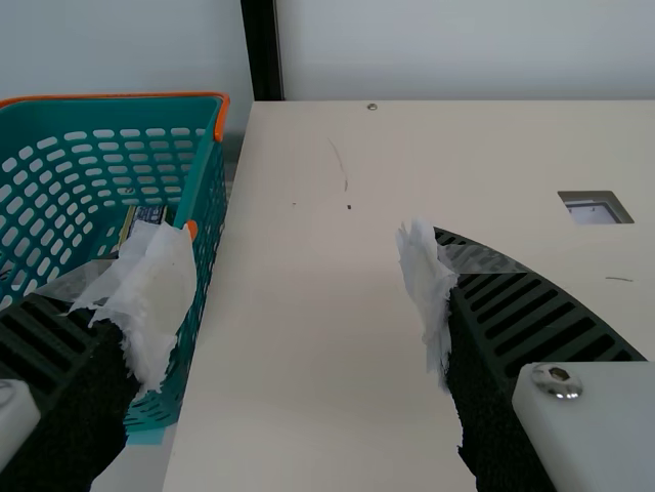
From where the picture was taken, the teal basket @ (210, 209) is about 0.367 m away.
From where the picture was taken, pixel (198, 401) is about 0.292 m away.
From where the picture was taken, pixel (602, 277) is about 0.364 m away.
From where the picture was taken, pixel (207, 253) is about 0.360 m away.
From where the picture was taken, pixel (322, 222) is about 0.407 m away.
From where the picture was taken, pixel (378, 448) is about 0.271 m away.
